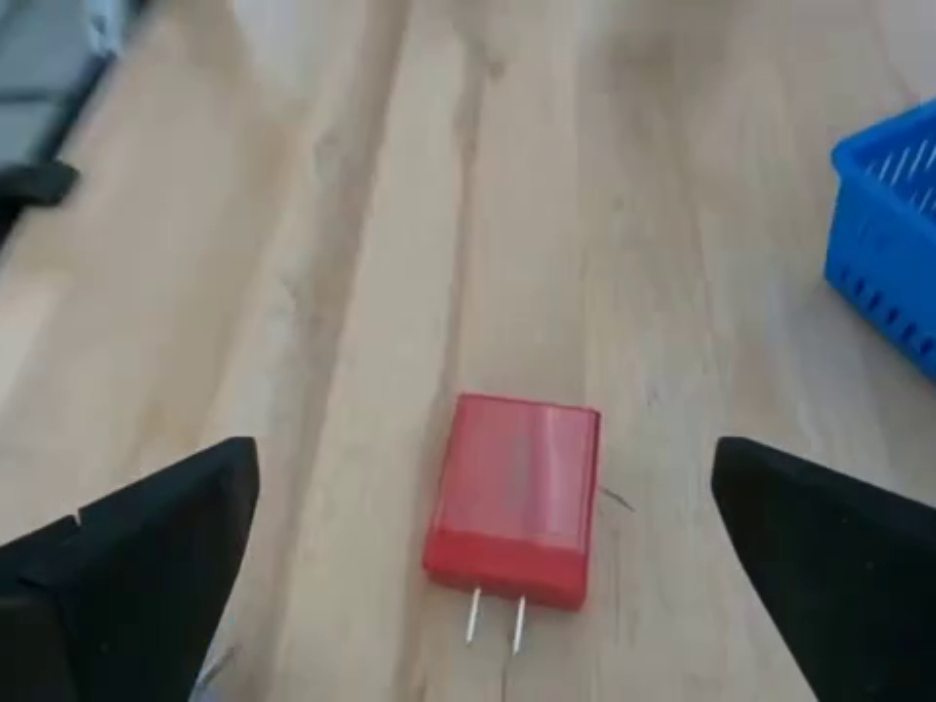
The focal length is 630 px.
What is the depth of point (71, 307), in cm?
28.0
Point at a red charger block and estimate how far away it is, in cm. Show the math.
Location: (509, 525)
Edge pixels: (502, 595), (526, 401)
Size in the image = sqrt((526 - 502)**2 + (595 - 401)**2) = 195 px
Actual size ~ 5.5 cm
Depth = focal length * actual size / size in the image = 630 * 5.5 / 195 = 17.8 cm
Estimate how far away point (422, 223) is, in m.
0.274
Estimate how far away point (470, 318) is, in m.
0.243
